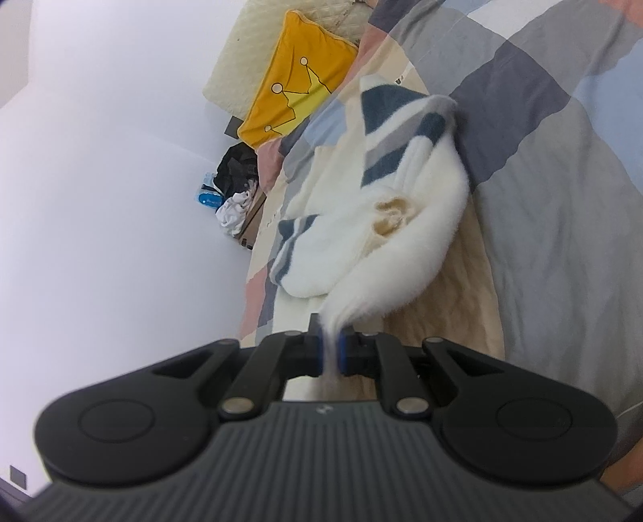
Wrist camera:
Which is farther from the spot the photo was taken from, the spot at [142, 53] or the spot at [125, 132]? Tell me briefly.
The spot at [125, 132], by depth.

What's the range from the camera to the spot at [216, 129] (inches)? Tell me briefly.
It's about 59.3 inches away.

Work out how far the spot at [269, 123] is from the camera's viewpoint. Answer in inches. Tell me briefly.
Close to 44.9 inches.

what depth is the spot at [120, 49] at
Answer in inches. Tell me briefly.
Somewhere near 39.8 inches.

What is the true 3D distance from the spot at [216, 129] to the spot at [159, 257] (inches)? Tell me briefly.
30.7 inches or so.

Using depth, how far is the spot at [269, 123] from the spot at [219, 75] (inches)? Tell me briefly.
My estimate is 15.0 inches.

